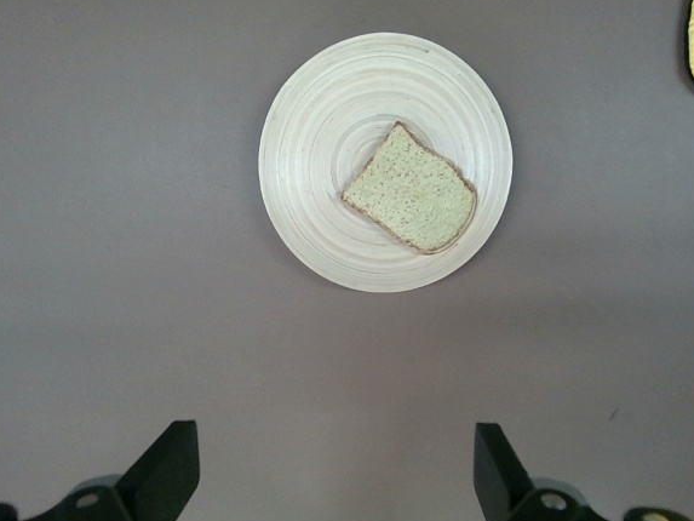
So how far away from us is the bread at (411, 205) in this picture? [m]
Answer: I'd say 0.567 metres.
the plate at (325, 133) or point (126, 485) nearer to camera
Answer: point (126, 485)
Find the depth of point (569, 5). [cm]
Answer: I'd estimate 55.3 centimetres.
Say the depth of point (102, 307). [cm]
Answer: The depth is 65.1 centimetres.
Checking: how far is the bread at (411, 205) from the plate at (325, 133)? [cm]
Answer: Best guess: 13.8 centimetres.
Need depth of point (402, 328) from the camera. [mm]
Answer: Maybe 624 millimetres.
